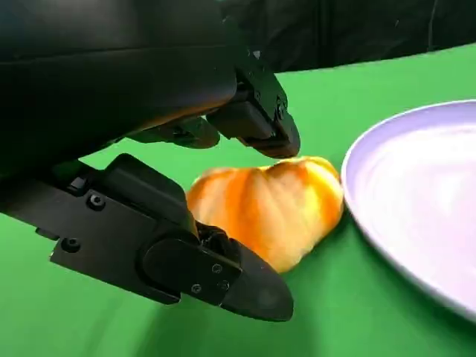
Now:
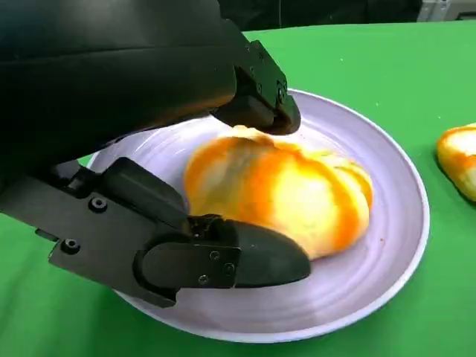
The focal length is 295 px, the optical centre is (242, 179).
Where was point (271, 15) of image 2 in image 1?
[420, 40]
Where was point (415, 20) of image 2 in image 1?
out of view
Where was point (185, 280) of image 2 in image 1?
on the gripper
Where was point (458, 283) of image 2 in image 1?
out of view
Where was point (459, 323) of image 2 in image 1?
out of view
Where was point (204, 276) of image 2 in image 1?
on the gripper
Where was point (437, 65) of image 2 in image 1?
out of view
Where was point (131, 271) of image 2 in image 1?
on the gripper
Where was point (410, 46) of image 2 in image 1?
out of view
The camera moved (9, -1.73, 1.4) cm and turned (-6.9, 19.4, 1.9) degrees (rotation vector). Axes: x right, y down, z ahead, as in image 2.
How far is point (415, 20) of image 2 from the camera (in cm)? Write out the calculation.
Match in image 1: out of view, so can't triangulate
Depth by eye ~ 75.9 cm
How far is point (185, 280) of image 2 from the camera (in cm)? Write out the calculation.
Match in image 1: it moves with the camera, so can't triangulate
Depth by eye ~ 9.0 cm
